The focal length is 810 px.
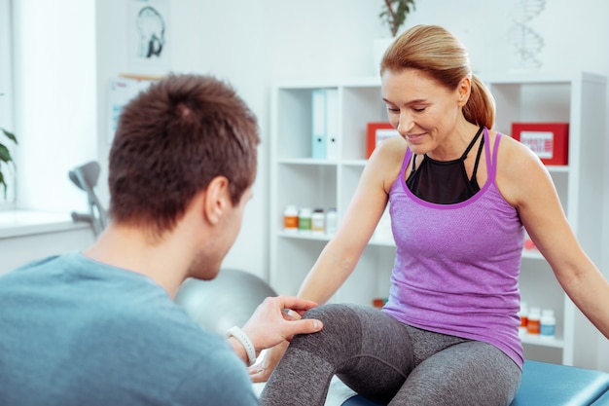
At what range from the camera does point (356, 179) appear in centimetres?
305

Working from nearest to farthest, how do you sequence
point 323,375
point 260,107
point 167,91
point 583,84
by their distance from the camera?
point 167,91 < point 323,375 < point 583,84 < point 260,107

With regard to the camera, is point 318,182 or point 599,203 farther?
point 318,182

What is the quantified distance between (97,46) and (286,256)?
1.05m

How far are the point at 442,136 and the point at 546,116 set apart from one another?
1446 mm

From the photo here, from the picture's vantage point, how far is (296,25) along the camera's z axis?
318cm

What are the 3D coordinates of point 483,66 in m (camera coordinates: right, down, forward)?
(0.66, -0.51, 3.03)

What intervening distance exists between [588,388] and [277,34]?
6.39ft

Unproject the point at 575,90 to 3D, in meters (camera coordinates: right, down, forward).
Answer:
(0.84, -0.35, 2.53)

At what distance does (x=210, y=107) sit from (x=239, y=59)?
2.31 m

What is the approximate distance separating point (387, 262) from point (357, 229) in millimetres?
1604

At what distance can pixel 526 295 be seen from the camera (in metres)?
2.96

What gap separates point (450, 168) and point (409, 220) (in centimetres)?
13

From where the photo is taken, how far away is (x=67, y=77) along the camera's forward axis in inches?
113

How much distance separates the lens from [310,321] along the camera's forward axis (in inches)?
54.5

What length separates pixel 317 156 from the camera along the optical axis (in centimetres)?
306

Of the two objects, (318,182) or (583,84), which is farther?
(318,182)

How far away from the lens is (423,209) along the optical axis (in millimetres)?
1589

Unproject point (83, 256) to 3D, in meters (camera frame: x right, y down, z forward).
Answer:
(-0.23, 0.06, 0.85)

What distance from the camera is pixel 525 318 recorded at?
2.72m

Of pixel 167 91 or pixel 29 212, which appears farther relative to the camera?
pixel 29 212

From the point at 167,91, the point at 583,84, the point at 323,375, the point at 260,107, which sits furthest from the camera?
the point at 260,107

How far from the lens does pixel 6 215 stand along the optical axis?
2877mm
